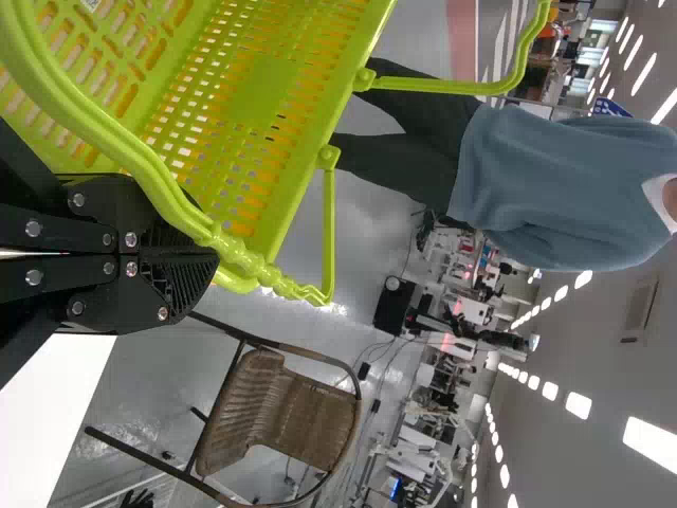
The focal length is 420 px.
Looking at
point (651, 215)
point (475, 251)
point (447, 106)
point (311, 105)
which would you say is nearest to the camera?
point (311, 105)

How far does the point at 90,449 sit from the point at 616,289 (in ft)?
20.959

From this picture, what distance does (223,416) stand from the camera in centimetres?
135.8

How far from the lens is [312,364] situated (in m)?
3.198

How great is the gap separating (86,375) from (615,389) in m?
5.694

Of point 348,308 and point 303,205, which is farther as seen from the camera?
point 348,308

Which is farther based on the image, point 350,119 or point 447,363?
point 447,363

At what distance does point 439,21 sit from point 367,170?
107.84 inches

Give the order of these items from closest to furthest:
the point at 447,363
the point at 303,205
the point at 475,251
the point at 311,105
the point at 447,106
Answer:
the point at 311,105, the point at 447,106, the point at 303,205, the point at 475,251, the point at 447,363

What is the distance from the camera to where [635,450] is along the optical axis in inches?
150.36

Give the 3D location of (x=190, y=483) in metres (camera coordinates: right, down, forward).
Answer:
(-0.485, 0.740, 1.316)

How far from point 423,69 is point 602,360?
4444 millimetres

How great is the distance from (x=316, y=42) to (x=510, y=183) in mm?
1055

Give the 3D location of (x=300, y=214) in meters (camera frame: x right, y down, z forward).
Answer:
(-0.234, -0.206, 2.318)

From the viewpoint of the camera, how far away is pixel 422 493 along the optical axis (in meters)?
7.353

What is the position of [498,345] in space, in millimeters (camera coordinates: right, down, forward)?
(1524, 926, 4076)

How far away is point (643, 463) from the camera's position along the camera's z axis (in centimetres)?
370.5

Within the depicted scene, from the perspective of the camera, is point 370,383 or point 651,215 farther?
point 370,383

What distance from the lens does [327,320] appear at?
320.0 centimetres

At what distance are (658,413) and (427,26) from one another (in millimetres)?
3954

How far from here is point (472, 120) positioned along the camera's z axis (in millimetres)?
1351

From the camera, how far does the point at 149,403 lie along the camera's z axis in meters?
1.644

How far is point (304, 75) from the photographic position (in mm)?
367
